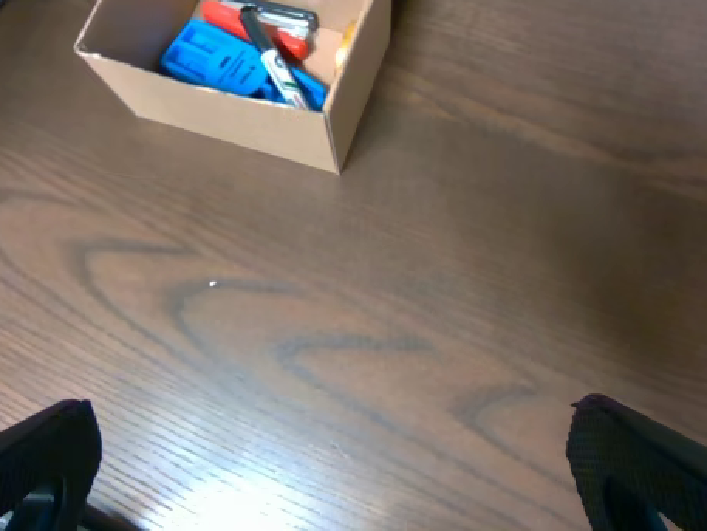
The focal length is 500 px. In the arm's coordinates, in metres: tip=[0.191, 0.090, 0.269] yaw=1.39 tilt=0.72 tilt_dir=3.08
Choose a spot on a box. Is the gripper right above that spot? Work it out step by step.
Box: at (144, 10)
Going straight down, the gripper lands at: (368, 406)
Offset right in the image ≈ -0.177 m
Offset up in the image ≈ 0.306 m
Image right, in the arm's axes = (cos(yaw), sin(yaw)) = (cos(1.39), sin(1.39)) = (0.180, 0.984)
Image up, in the arm's axes = (-sin(yaw), cos(yaw)) = (-0.984, 0.180)
Move = offset right × image right + offset up × image up = -0.177 × (0.180, 0.984) + 0.306 × (-0.984, 0.180) = (-0.333, -0.119) m
Target = tip + move = (0.191, 0.090) + (-0.333, -0.119) = (-0.142, -0.029) m
Distance to move = √((-0.333)² + (-0.119)²) = 0.354 m
Lined up (within 0.02 m)? 0.354 ≥ 0.02, so no
